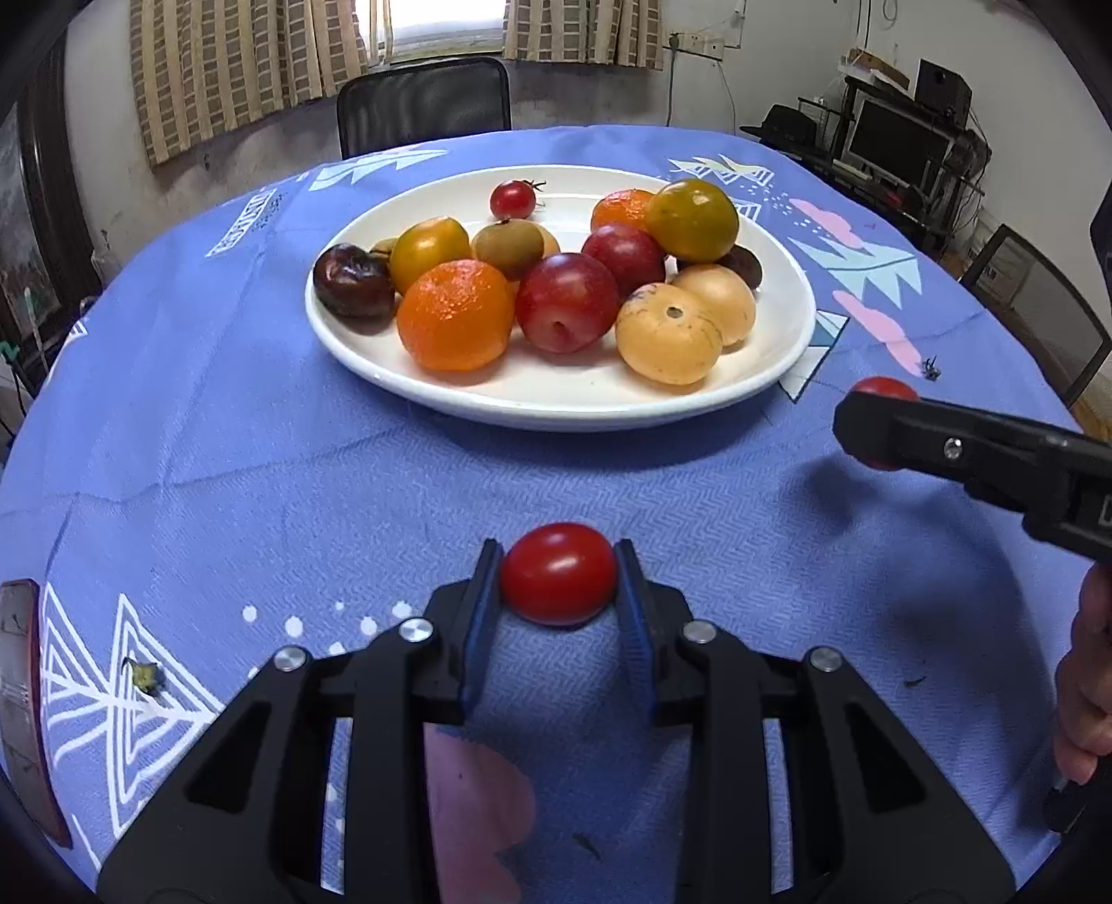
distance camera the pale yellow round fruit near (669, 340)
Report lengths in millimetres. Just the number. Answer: 145
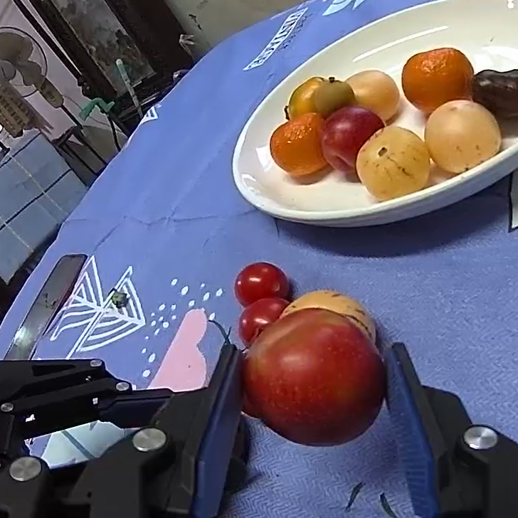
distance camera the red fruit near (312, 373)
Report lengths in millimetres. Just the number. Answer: 105
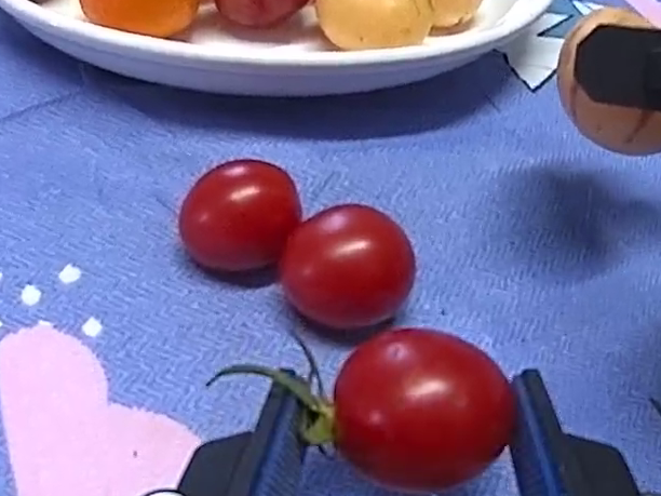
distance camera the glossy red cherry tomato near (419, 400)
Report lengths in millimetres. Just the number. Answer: 105
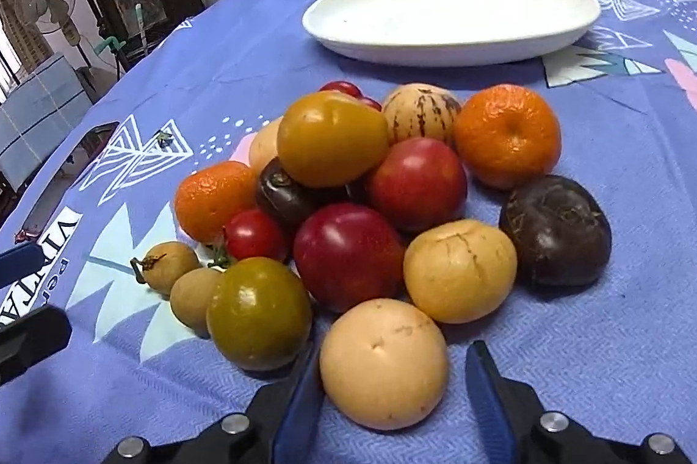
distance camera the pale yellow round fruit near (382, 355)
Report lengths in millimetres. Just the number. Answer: 103
